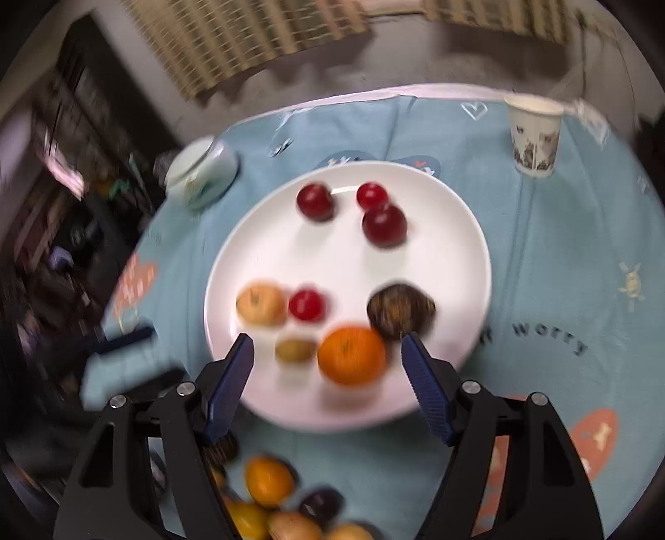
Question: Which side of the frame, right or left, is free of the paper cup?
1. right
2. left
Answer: 2.

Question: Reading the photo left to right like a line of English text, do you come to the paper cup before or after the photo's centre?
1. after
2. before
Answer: 1.

